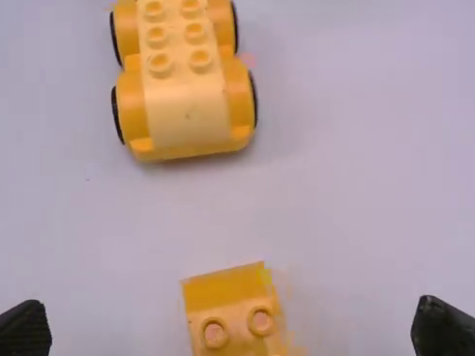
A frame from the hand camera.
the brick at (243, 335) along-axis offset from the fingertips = 1.3 cm.
